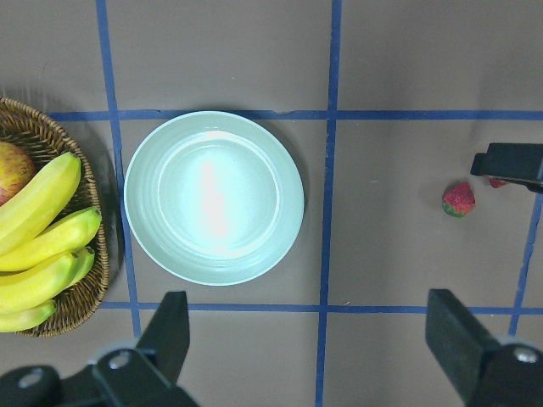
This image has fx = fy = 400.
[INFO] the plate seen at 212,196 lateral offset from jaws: left 9.2 cm
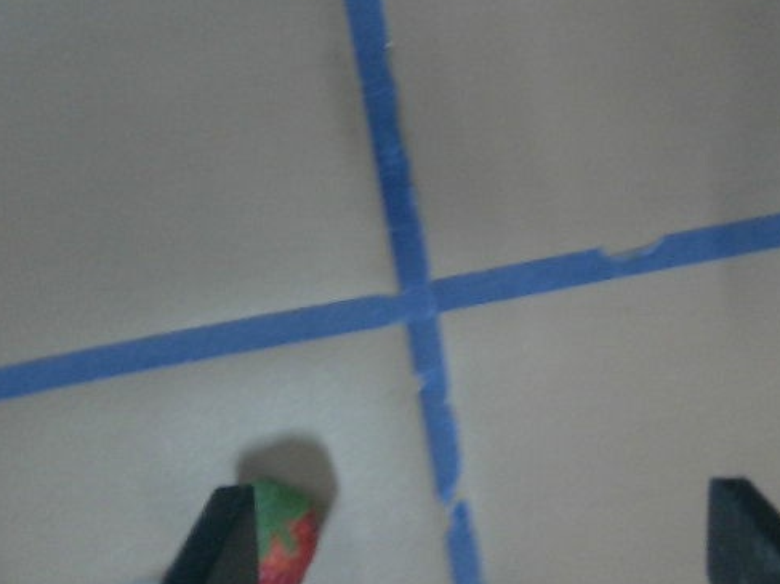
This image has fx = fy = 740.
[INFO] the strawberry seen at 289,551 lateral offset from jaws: left 4.8 cm
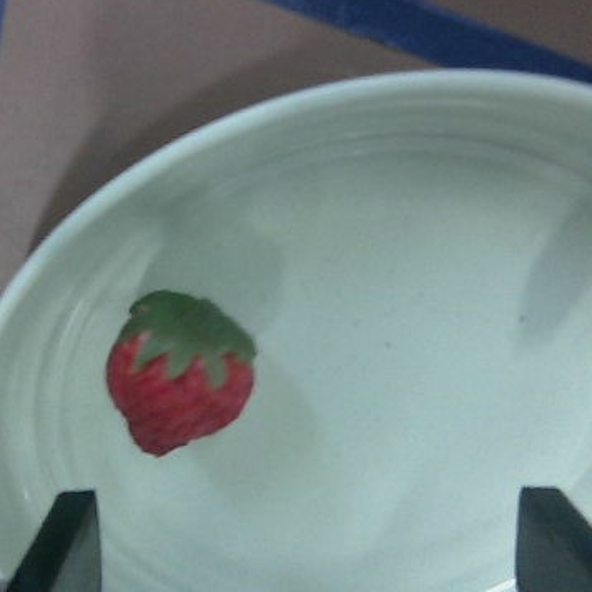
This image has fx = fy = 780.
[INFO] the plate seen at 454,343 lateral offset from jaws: right 3.5 cm
